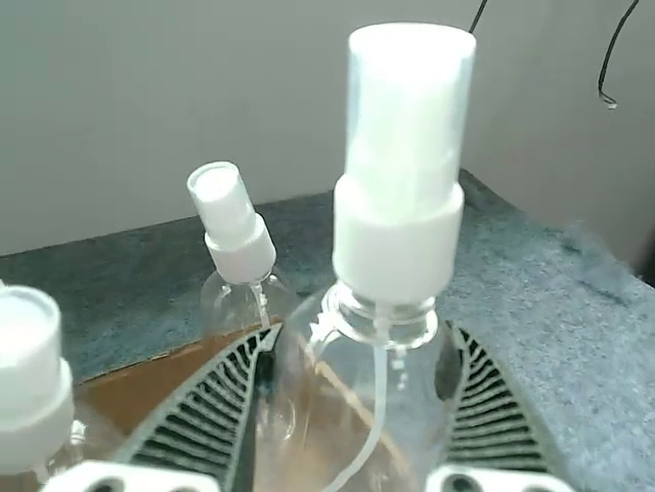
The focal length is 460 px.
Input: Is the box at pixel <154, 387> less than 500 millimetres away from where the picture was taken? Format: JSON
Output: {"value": true}
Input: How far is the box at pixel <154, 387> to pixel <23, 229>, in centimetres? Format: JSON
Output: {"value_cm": 20.1}
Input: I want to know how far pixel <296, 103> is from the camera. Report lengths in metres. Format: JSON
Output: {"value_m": 0.392}
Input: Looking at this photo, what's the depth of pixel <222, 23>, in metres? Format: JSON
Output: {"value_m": 0.332}
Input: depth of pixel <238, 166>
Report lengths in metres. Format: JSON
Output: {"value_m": 0.398}
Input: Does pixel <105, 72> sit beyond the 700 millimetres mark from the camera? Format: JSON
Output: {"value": false}
